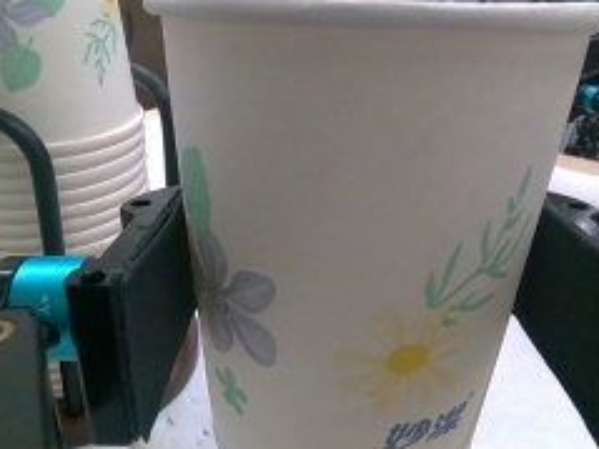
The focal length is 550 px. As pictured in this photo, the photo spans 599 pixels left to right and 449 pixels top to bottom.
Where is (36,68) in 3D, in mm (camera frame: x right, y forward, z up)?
(-78, 162, 46)

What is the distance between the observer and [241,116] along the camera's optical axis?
2.69 inches

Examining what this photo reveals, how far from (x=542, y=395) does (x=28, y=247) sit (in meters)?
0.23

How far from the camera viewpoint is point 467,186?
0.07m

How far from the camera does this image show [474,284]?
0.08 m

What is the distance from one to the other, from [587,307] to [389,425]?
3.4 centimetres

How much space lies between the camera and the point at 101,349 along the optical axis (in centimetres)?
7.4

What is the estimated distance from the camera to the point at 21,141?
0.516ft

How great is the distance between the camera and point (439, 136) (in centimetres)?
6.5

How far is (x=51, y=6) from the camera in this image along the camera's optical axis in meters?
0.16

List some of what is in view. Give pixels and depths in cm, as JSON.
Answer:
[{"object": "cup", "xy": [362, 259], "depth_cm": 7.2}]

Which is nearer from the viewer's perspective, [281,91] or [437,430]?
[281,91]

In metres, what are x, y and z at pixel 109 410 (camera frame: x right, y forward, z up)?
(-0.027, 0.077, -0.026)

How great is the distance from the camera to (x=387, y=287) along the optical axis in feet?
0.24

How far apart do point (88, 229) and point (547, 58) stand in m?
0.16

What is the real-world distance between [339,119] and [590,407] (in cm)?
5.7
